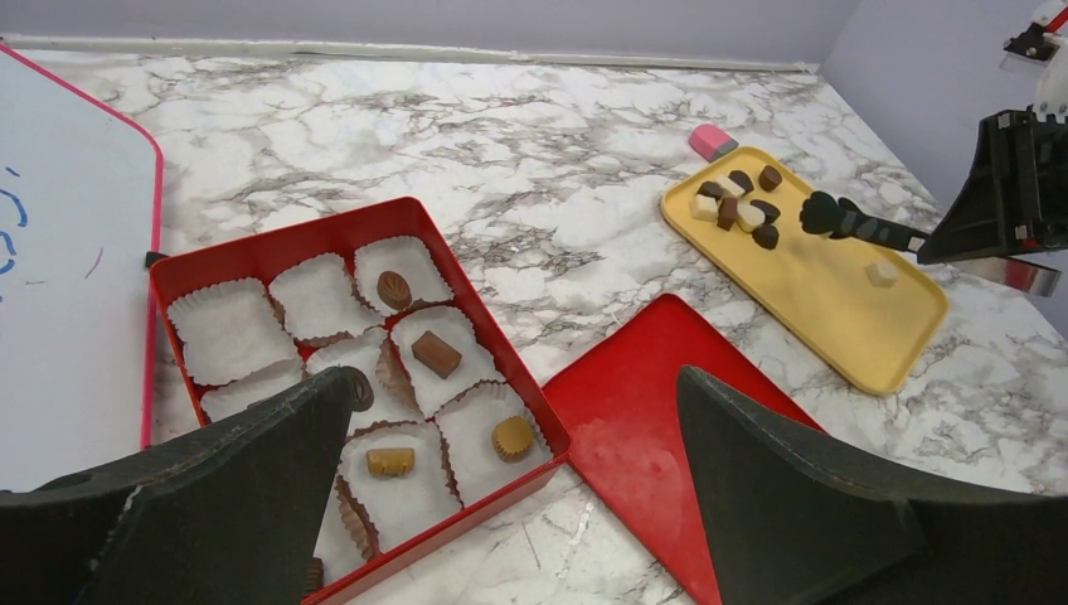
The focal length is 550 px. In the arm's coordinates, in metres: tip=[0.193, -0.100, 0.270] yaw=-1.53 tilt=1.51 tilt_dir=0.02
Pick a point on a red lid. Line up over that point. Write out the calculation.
Red lid: at (610, 396)
Going straight down, the gripper lands at: (436, 572)
Error right in the picture ≈ 0.130 m
Error up in the picture ≈ 0.140 m
Picture right, in the arm's axes = (cos(yaw), sin(yaw)) = (cos(-1.53), sin(-1.53)) = (0.041, -0.999)
Picture up, in the arm's axes = (-sin(yaw), cos(yaw)) = (0.999, 0.041)
Move = error right × picture right + error up × picture up = 0.130 × (0.041, -0.999) + 0.140 × (0.999, 0.041) = (0.145, -0.124) m
Target = tip + move = (0.193, -0.100) + (0.145, -0.124) = (0.338, -0.224) m
Distance to move = √(0.145² + (-0.124)²) = 0.191 m
Already lined up (within 0.02 m)? 0.191 ≥ 0.02, so no
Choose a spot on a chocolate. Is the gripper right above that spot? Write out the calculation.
Chocolate: at (432, 349)
Going straight down, the gripper lands at: (436, 572)
Error right in the picture ≈ -0.021 m
Error up in the picture ≈ 0.155 m
Picture right, in the arm's axes = (cos(yaw), sin(yaw)) = (cos(-1.53), sin(-1.53)) = (0.041, -0.999)
Picture up, in the arm's axes = (-sin(yaw), cos(yaw)) = (0.999, 0.041)
Move = error right × picture right + error up × picture up = -0.021 × (0.041, -0.999) + 0.155 × (0.999, 0.041) = (0.154, 0.027) m
Target = tip + move = (0.193, -0.100) + (0.154, 0.027) = (0.347, -0.073) m
Distance to move = √(0.154² + 0.027²) = 0.156 m
Lined up (within 0.02 m)? 0.156 ≥ 0.02, so no
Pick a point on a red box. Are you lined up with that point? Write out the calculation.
Red box: at (261, 255)
Going straight down, the gripper lands at: (436, 572)
Error right in the picture ≈ -0.157 m
Error up in the picture ≈ 0.208 m
Picture right, in the arm's axes = (cos(yaw), sin(yaw)) = (cos(-1.53), sin(-1.53)) = (0.041, -0.999)
Picture up, in the arm's axes = (-sin(yaw), cos(yaw)) = (0.999, 0.041)
Move = error right × picture right + error up × picture up = -0.157 × (0.041, -0.999) + 0.208 × (0.999, 0.041) = (0.201, 0.165) m
Target = tip + move = (0.193, -0.100) + (0.201, 0.165) = (0.394, 0.065) m
Distance to move = √(0.201² + 0.165²) = 0.260 m
Lined up (within 0.02 m)? 0.260 ≥ 0.02, so no
